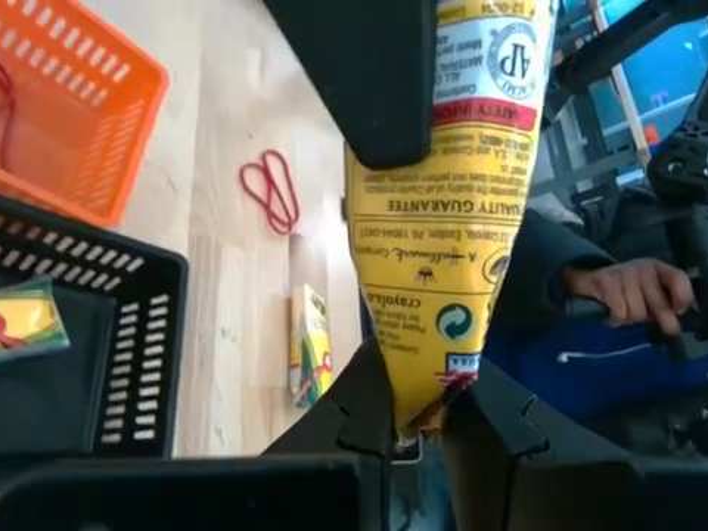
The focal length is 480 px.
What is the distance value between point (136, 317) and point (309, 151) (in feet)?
0.85

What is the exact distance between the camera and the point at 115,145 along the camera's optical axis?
27.0 cm

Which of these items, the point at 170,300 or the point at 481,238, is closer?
the point at 481,238

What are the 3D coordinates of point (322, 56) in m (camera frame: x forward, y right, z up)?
(0.071, -0.005, 0.031)

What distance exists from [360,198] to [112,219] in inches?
7.73

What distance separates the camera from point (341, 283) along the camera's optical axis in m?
0.45

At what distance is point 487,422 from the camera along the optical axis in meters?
0.07

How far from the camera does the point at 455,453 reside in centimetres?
8.6

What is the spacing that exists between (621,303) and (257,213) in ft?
0.96

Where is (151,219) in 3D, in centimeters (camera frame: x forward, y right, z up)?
(31.1, -13.1, 3.0)

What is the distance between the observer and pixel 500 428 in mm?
65

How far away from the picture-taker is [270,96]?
1.449 ft

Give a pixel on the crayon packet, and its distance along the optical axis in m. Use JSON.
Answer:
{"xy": [449, 221], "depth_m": 0.068}

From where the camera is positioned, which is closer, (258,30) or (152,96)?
(152,96)

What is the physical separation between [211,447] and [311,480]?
0.29 metres

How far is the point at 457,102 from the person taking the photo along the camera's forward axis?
6.3cm

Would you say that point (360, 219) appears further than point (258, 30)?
No

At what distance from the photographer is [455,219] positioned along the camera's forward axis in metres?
0.07
